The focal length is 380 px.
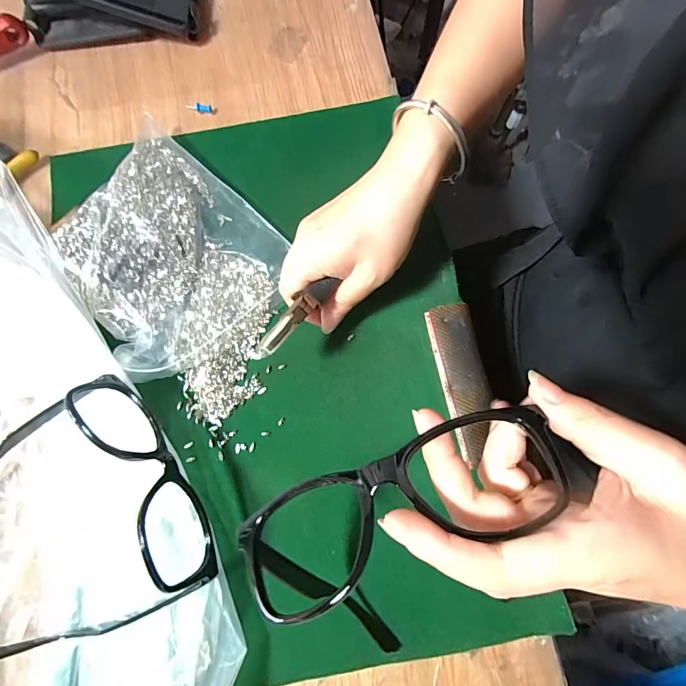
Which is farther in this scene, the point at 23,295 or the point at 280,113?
the point at 280,113

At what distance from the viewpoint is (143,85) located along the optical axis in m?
0.356

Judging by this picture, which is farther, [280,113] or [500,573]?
[280,113]

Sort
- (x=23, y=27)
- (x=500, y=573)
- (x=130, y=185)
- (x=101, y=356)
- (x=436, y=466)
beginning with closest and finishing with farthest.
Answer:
(x=500, y=573) < (x=436, y=466) < (x=101, y=356) < (x=130, y=185) < (x=23, y=27)

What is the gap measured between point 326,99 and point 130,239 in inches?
8.26

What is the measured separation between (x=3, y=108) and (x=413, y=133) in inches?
15.07

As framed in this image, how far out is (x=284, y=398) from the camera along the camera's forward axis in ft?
0.934

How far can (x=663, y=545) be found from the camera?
125 mm

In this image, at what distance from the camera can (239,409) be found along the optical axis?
283 mm

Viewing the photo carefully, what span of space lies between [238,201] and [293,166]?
60 millimetres

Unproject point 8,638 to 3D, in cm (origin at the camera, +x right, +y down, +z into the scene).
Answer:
(-21.2, 18.8, 24.4)

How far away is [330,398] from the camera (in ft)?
0.939

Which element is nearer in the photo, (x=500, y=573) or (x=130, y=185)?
(x=500, y=573)

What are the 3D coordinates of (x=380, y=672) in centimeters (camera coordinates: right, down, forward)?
(2.4, 20.8, 24.3)

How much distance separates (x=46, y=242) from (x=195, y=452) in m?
0.180

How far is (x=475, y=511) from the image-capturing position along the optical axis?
5.88 inches

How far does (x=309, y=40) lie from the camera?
363mm

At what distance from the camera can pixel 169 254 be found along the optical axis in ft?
0.964

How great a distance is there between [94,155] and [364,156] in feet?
0.776

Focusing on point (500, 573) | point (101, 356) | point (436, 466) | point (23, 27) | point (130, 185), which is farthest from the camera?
point (23, 27)

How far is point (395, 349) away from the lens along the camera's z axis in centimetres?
29.4

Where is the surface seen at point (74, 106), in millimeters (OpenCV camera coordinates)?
(-245, -215, 351)

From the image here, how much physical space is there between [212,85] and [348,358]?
0.284m
